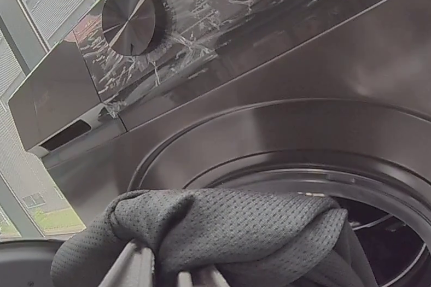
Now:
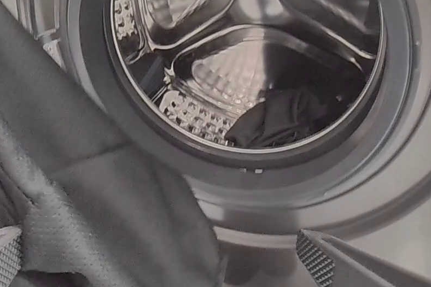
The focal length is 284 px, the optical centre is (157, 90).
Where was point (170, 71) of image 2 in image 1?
hidden
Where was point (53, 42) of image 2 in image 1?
hidden
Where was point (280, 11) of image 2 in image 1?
hidden
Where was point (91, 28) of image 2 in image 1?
hidden
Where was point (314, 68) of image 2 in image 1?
hidden
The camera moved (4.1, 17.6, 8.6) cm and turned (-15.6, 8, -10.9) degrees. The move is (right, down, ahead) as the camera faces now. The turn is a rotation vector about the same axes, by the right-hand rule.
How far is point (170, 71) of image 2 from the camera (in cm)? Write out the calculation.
Match in image 1: hidden, so can't triangulate
Estimated depth ≈ 60.9 cm
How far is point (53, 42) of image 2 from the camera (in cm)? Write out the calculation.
Match in image 1: hidden, so can't triangulate
Estimated depth ≈ 31.3 cm
